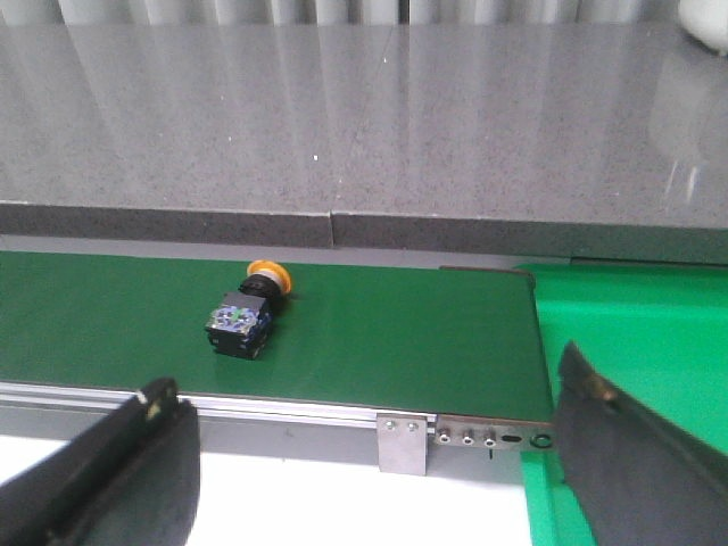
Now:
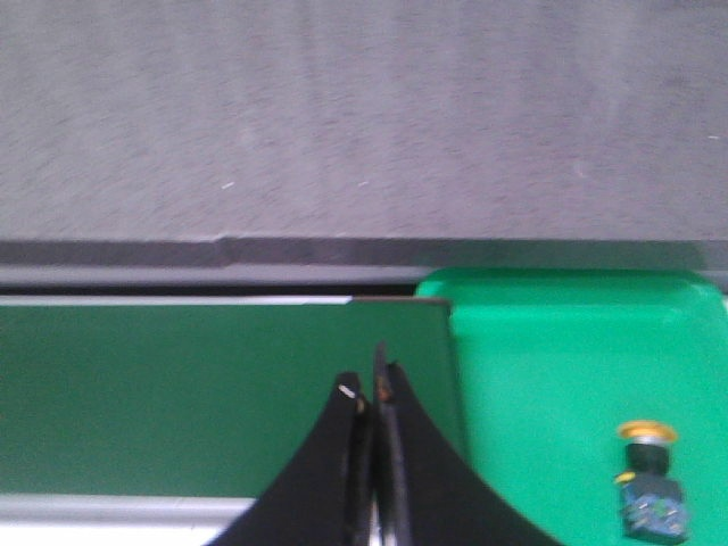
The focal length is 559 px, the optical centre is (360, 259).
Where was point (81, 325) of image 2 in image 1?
[215, 273]
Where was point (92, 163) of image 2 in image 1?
[231, 165]
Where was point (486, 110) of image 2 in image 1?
[565, 137]
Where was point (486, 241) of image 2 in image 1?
[567, 225]
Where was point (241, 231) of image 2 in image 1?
[350, 210]
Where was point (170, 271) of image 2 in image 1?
[286, 247]
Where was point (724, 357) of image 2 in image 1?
out of view
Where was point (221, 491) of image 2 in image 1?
[327, 392]
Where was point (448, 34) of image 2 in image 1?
[530, 88]
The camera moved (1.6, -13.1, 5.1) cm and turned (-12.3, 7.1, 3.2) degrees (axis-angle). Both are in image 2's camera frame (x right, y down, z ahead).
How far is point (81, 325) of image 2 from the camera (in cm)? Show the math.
In image 1: (215, 273)
Lens distortion: small
With the camera's turn undone = (215, 273) rotated by (12.3, -7.1, -3.2) degrees = (132, 160)
Shift in y = 160 - 325 = -165 px
Pixels from centre = 160 - 259 = -99 px
Depth = (focal length · move down - pixels from centre · move ahead) / shift = (559 · (-13.1) - (-99) · 5.1) / (-165) = (-7322.9 - (-504.9)) / (-165) = -6818 / (-165) = 41.3 cm
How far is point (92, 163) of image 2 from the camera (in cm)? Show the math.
In image 1: (231, 165)
Lens distortion: small
With the camera's turn undone = (231, 165) rotated by (12.3, -7.1, -3.2) degrees = (135, 39)
Shift in y = 39 - 163 = -124 px
Pixels from centre = 39 - 259 = -220 px
Depth = (focal length · move down - pixels from centre · move ahead) / shift = (559 · (-13.1) - (-220) · 5.1) / (-124) = (-7322.9 - (-1122)) / (-124) = -6200.9 / (-124) = 50.0 cm
